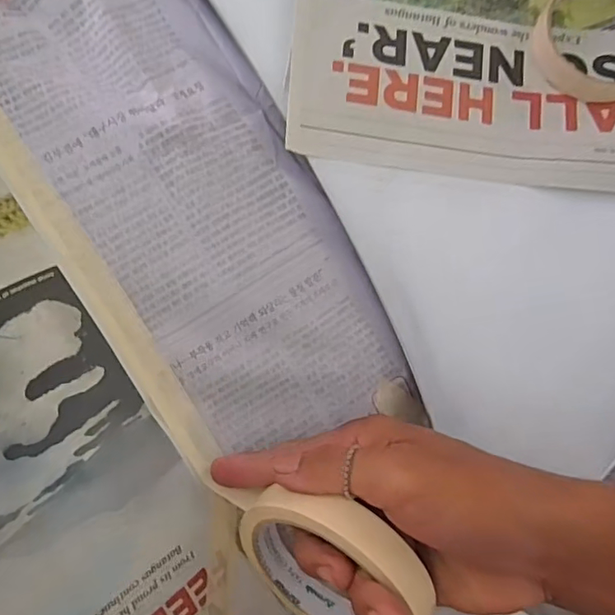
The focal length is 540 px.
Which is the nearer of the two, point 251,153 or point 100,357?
point 100,357

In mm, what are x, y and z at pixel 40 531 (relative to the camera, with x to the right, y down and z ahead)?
(-124, 104, 233)

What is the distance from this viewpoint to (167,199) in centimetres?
30.0

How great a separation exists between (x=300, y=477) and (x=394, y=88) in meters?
0.24

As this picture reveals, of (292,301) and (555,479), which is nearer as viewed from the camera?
(555,479)

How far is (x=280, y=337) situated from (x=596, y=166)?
0.23m

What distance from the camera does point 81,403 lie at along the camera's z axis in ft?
0.86

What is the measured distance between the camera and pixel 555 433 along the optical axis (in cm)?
35.5

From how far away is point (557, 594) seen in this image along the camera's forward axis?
247mm

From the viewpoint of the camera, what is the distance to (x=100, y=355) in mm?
273

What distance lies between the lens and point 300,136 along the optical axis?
1.062 feet

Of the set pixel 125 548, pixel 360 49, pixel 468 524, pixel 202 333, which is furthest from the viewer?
pixel 360 49

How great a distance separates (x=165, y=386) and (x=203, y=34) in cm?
22.1

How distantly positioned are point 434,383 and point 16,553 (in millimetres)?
238

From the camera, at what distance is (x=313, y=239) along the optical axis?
0.33 meters

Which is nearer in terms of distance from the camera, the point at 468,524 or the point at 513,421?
the point at 468,524

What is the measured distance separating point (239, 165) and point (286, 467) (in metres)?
0.17

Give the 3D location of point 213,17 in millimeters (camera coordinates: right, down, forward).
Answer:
(-62, -184, 337)

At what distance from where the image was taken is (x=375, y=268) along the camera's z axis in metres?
0.33

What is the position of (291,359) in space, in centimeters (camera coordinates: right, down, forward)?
(-1.1, 3.0, 31.0)

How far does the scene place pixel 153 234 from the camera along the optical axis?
29.6cm

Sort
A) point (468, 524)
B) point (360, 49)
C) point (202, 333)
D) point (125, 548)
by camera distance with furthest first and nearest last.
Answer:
point (360, 49)
point (202, 333)
point (125, 548)
point (468, 524)

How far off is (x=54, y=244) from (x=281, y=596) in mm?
228
